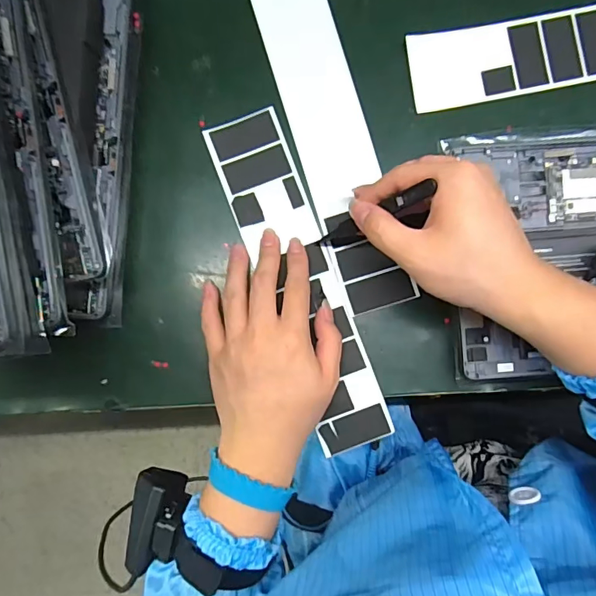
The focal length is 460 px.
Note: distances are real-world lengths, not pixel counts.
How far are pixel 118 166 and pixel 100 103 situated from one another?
49mm

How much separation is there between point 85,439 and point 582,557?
1120 millimetres

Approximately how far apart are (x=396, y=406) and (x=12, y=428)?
1017 millimetres

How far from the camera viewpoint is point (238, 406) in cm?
31.2

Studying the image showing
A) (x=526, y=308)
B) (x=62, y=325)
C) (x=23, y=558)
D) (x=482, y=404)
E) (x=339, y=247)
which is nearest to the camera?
(x=526, y=308)

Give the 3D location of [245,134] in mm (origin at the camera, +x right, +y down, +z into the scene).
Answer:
(-39, -125, 369)

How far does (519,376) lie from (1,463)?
1.207 m

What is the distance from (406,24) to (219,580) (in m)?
0.429

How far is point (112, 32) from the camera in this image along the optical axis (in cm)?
35.6

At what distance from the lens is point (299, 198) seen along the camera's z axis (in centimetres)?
36.4

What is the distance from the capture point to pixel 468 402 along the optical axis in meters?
0.506

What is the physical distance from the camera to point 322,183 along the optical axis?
1.189 ft

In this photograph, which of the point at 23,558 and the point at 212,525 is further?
the point at 23,558

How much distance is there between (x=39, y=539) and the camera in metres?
1.082

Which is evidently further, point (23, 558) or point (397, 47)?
point (23, 558)

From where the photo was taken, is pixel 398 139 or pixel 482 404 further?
pixel 482 404

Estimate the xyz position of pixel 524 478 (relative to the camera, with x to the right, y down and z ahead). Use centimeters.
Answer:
(16.3, 13.0, 31.2)

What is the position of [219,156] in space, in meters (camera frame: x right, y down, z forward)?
(-0.059, -0.108, 0.368)

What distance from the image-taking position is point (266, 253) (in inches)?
13.82

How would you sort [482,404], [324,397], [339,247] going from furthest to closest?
[482,404]
[339,247]
[324,397]

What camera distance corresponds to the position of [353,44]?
36.5 centimetres

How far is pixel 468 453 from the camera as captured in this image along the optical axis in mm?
383

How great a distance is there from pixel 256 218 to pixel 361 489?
10.23 inches
